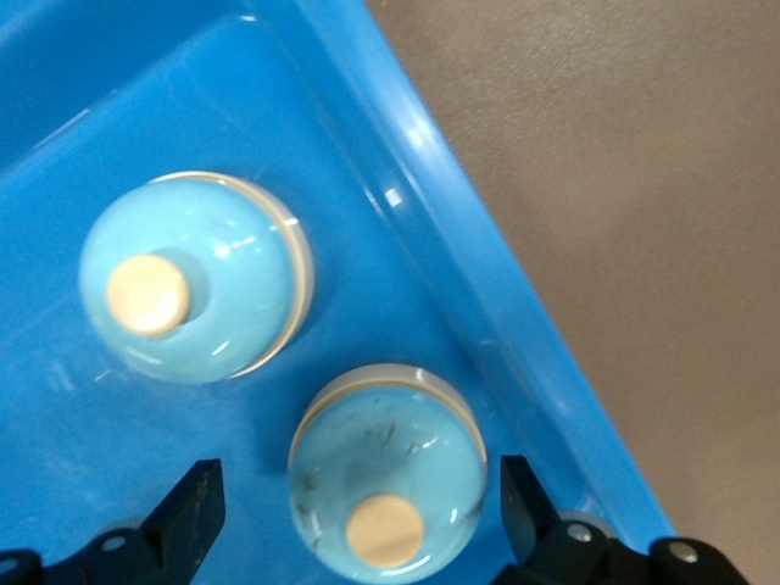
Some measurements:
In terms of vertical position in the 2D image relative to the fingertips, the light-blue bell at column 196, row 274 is further up.
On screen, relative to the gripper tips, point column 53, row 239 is higher.
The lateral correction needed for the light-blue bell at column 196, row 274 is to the left.
